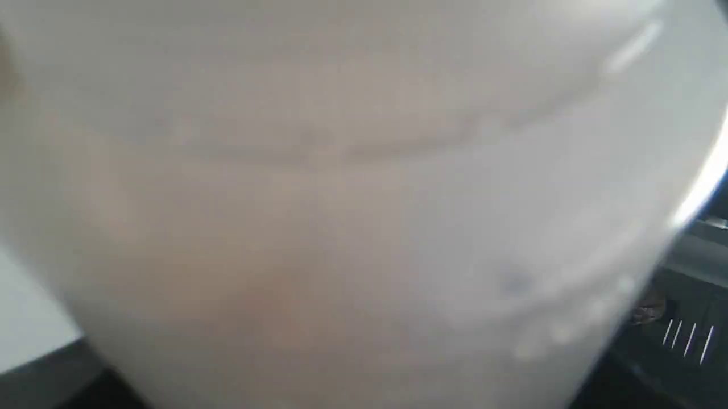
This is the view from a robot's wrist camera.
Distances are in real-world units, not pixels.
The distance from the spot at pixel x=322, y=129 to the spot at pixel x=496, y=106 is 9.0 cm.
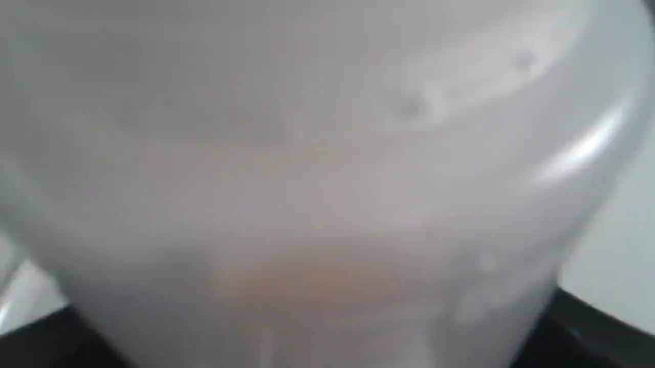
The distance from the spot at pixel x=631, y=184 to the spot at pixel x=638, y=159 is 2.8 cm.
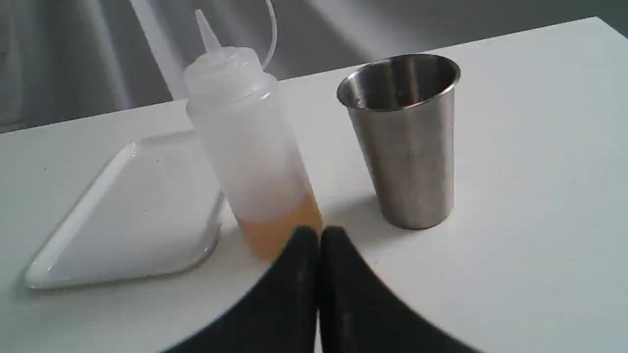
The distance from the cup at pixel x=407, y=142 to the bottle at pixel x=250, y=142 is 11.1 cm.
